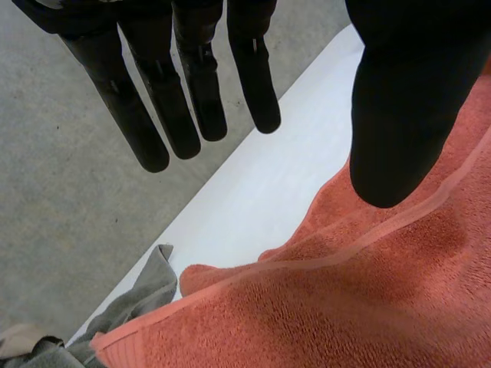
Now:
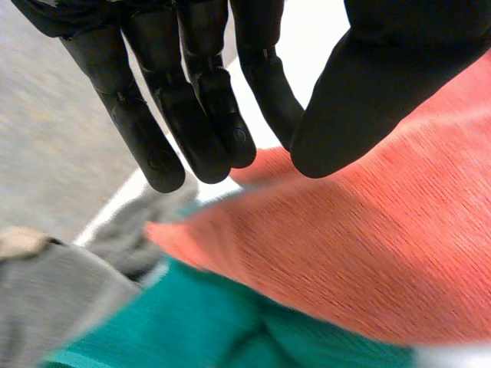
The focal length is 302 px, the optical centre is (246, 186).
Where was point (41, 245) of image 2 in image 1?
[34, 345]
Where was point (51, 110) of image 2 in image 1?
[67, 213]
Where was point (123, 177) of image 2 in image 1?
[127, 266]
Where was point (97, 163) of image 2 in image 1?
[103, 255]
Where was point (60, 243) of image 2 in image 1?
[54, 340]
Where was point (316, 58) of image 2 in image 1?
[278, 170]
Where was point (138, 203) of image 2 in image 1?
[127, 299]
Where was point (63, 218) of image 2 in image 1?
[71, 305]
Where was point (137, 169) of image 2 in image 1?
[139, 258]
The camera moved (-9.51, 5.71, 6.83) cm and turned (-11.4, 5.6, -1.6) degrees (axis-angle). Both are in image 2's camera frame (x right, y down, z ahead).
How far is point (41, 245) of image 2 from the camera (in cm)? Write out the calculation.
Same point in image 1: (34, 345)
Lens distortion: small
Corrected for the turn = (34, 345) rotated by (11.4, -5.6, 1.6) degrees = (3, 277)
Shift in x = 3 - 41 = -38 px
Pixels from centre = 3 - 246 = -243 px
Depth = (focal length * move right - pixels from centre * move ahead) / shift = (302 * (-9.51) - (-243) * 6.83) / (-38) = (-2872.02 - (-1659.69)) / (-38) = -1212.33 / (-38) = 31.9 cm
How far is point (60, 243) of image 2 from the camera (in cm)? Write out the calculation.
Same point in image 1: (54, 340)
Lens distortion: small
Corrected for the turn = (54, 340) rotated by (11.4, -5.6, 1.6) degrees = (23, 272)
Shift in x = 23 - 60 = -37 px
Pixels from centre = 23 - 246 = -223 px
Depth = (focal length * move right - pixels from centre * move ahead) / shift = (302 * (-9.51) - (-223) * 6.83) / (-37) = (-2872.02 - (-1523.09)) / (-37) = -1348.93 / (-37) = 36.5 cm
